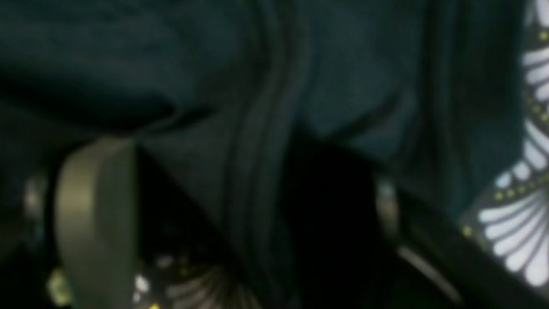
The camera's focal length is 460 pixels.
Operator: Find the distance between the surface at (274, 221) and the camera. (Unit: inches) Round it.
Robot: Somewhere near 4 inches.
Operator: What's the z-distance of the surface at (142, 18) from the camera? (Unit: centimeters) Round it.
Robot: Looks like 11 centimeters.
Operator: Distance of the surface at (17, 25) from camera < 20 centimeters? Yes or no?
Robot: Yes
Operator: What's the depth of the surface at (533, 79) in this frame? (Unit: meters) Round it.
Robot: Its depth is about 0.13 meters.
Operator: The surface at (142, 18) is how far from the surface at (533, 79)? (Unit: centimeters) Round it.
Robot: Roughly 10 centimeters.
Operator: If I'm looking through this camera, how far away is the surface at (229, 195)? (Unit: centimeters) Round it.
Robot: The camera is 10 centimeters from the surface at (229, 195).
